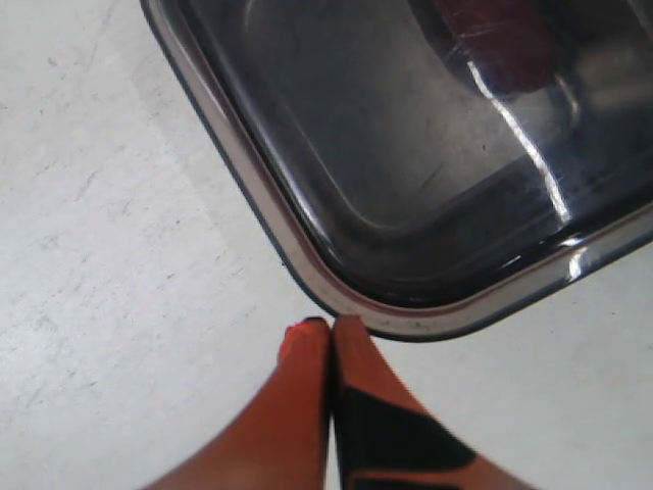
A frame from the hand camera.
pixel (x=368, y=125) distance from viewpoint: 212 mm
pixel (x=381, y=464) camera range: 63 mm
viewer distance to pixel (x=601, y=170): 213 mm
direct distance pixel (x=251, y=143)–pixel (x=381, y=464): 108 mm
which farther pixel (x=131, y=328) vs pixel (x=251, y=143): pixel (x=131, y=328)
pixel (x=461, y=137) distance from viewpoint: 213 mm
